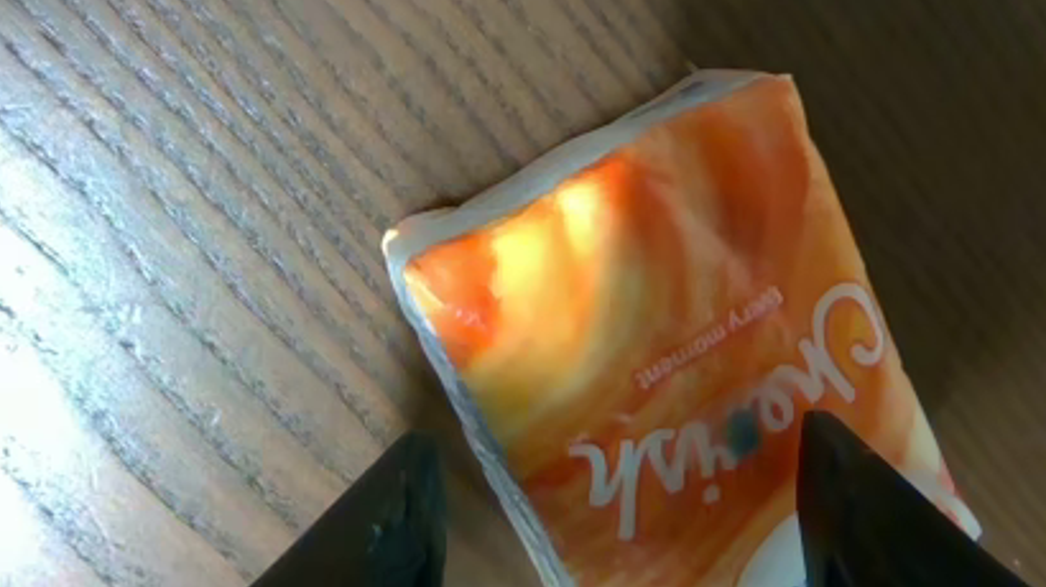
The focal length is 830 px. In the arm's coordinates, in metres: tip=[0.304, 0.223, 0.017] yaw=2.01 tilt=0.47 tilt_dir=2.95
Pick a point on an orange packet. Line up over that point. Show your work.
Orange packet: pixel (685, 348)
Going straight down, the gripper lands at: (600, 493)
Offset right in the image ≈ 0.009 m
Offset up in the image ≈ 0.017 m
Image right, in the arm's axes = (cos(yaw), sin(yaw)) = (cos(2.01), sin(2.01)) = (-0.425, 0.905)
Image up, in the arm's axes = (-sin(yaw), cos(yaw)) = (-0.905, -0.425)
Move = offset right × image right + offset up × image up = 0.009 × (-0.425, 0.905) + 0.017 × (-0.905, -0.425) = (-0.019, 0.001) m
Target = tip + move = (0.304, 0.223) + (-0.019, 0.001) = (0.285, 0.224) m
Distance to move = √((-0.019)² + 0.001²) = 0.019 m
Lined up already (within 0.02 m)? 0.019 < 0.02, so yes
